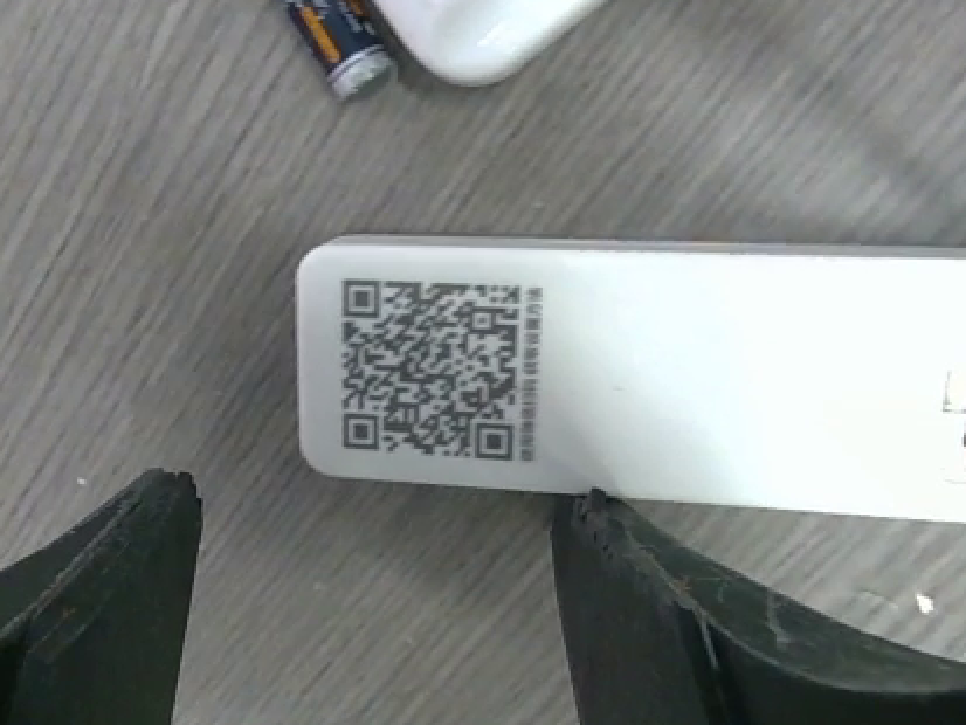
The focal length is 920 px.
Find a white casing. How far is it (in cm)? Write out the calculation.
Pixel: (791, 380)
Endpoints: (716, 503), (723, 246)
Span in the image = sqrt((723 - 716)**2 + (503 - 246)**2) = 257 px
Actual span ~ 3.5 cm
Distance = focal length * actual span / span in the image = 920 * 3.5 / 257 = 12.5 cm
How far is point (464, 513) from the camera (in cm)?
15.7
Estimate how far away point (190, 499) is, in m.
0.144
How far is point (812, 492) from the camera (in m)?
0.123
